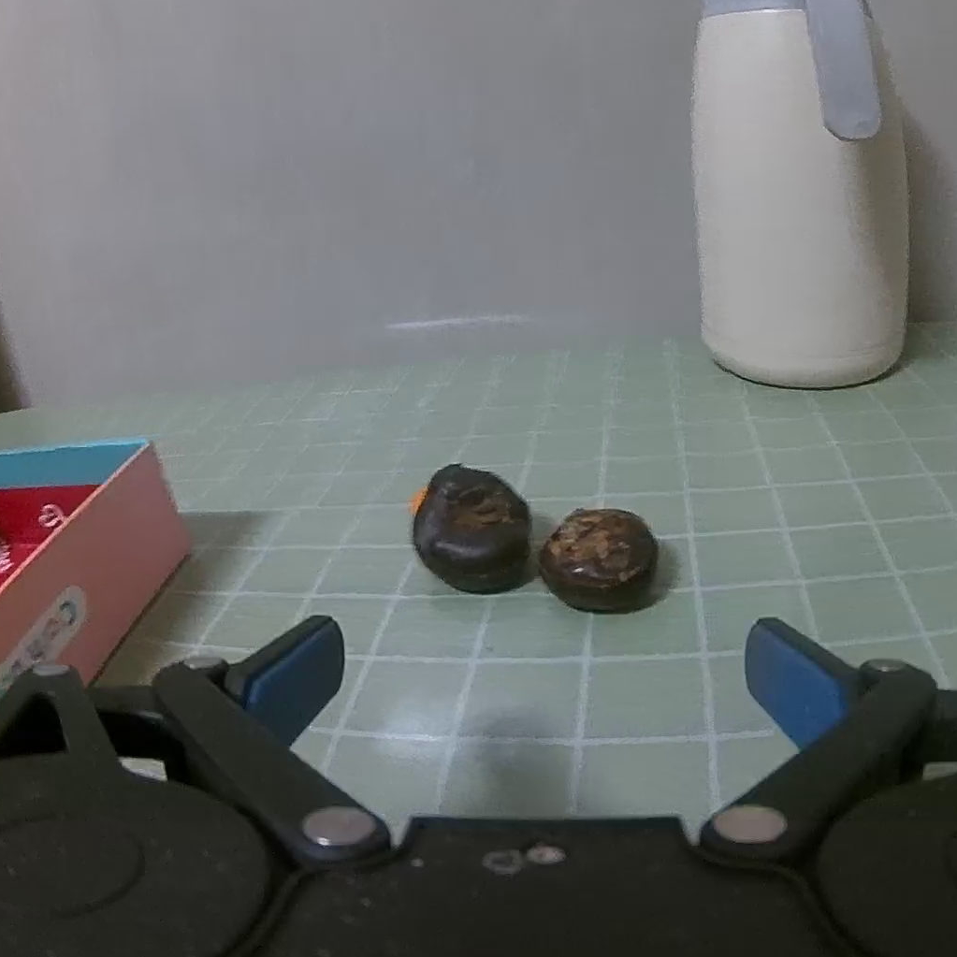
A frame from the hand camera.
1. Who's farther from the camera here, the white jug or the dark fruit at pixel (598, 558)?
white jug
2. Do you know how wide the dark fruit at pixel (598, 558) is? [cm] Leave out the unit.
4
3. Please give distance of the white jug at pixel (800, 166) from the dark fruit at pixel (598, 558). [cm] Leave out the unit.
23
